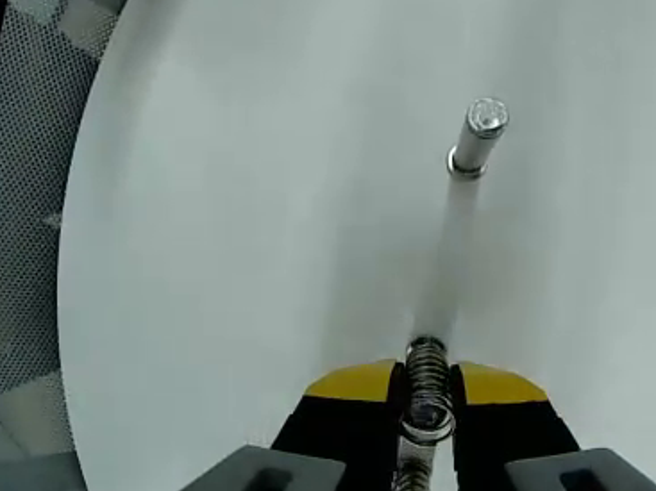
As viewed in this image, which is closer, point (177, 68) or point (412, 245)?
point (412, 245)

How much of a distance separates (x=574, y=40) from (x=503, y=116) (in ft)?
0.34

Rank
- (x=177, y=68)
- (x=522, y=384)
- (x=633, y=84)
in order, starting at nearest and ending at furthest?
1. (x=522, y=384)
2. (x=633, y=84)
3. (x=177, y=68)

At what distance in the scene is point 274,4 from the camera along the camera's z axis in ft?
0.57

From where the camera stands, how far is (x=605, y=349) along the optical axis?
0.13m

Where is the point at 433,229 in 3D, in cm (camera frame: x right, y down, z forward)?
(4.3, -0.6, 15.0)

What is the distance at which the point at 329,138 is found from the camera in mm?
162

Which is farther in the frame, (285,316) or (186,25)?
(186,25)

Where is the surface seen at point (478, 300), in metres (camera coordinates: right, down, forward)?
(0.060, 0.024, 0.146)

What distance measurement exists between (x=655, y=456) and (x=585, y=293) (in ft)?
0.36

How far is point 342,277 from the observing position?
160mm

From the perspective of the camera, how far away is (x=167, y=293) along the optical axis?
7.26 inches

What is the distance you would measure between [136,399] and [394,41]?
0.785 ft

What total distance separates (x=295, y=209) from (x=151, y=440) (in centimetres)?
16.9

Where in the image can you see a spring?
[426, 409]

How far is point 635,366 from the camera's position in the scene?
0.12 metres

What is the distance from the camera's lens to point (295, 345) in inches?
6.52

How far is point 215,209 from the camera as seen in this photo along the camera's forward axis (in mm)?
177
